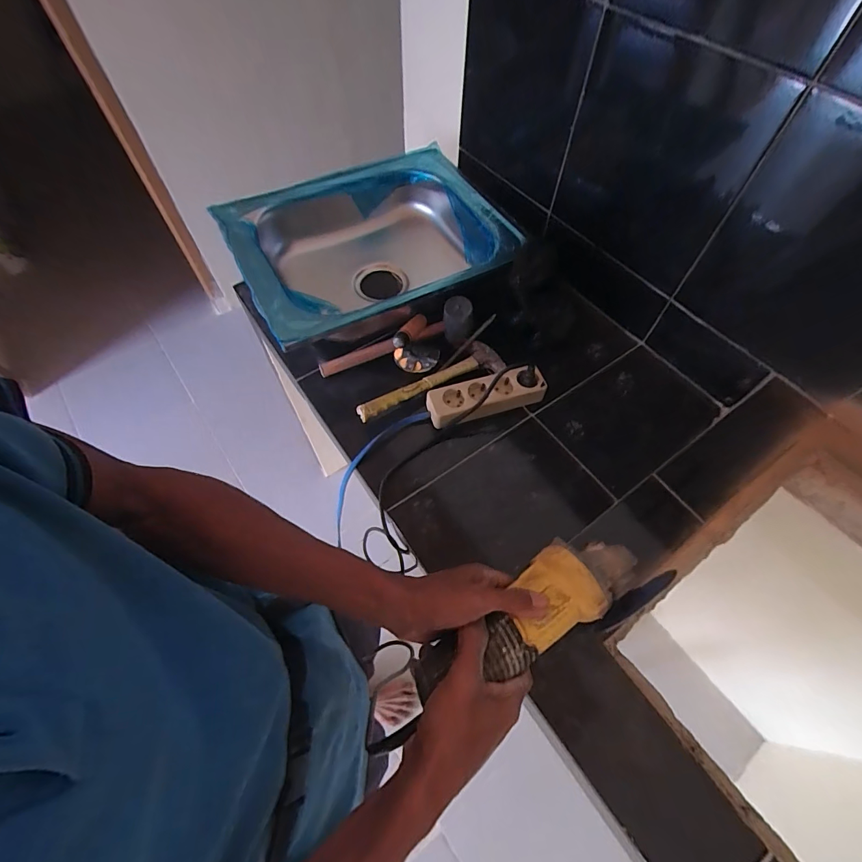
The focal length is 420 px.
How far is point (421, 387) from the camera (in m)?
0.699
